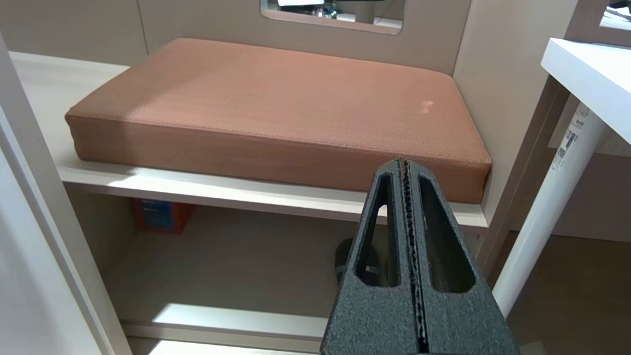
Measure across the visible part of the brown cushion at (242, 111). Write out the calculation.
True span ~ 65.6 cm
Endpoints: (90, 94), (481, 138)
Span in pixels = sqrt((481 - 90)**2 + (138 - 94)**2) = 393 px
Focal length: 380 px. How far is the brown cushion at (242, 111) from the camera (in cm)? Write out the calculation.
Depth = focal length * true span / span in pixels = 380 * 65.6 / 393 = 63.4 cm
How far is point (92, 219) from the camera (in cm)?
75.3
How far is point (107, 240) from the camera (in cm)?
81.9
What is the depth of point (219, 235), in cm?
96.9
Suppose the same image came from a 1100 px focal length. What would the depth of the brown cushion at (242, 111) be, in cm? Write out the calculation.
Depth = focal length * true span / span in pixels = 1100 * 65.6 / 393 = 183.6 cm
